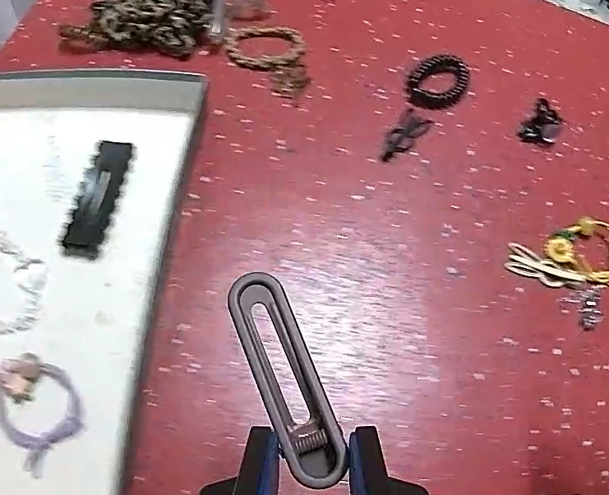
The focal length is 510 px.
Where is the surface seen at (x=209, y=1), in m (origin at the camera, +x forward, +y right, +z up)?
(0.368, -0.075, 0.197)

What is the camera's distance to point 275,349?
0.274m

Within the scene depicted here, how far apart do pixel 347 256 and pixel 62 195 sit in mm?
187

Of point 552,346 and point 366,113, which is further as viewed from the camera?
point 366,113

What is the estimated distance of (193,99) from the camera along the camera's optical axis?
0.329 metres

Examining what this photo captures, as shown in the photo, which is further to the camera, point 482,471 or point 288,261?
point 288,261

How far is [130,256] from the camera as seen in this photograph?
289mm

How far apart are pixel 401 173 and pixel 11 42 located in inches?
14.15

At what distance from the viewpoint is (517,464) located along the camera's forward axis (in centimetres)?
25.5

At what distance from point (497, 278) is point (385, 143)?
0.388 ft

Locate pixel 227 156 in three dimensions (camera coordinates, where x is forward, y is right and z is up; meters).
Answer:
(0.330, -0.051, 0.060)

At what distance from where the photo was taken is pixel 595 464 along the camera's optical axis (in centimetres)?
25.6

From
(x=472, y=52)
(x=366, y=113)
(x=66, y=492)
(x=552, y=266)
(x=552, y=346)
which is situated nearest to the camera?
(x=66, y=492)

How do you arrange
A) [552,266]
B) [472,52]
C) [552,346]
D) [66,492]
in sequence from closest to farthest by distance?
1. [66,492]
2. [552,346]
3. [552,266]
4. [472,52]

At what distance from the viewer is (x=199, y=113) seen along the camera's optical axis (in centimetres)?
31.5

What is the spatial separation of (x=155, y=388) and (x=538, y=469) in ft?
0.736

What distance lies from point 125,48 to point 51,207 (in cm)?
15.4

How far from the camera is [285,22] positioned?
401 millimetres

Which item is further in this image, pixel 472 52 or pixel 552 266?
pixel 472 52

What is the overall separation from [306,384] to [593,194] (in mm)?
321

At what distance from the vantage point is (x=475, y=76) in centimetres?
38.9

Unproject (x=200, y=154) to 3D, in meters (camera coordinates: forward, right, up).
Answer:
(0.329, -0.068, 0.062)

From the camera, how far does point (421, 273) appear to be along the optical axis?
11.93 inches
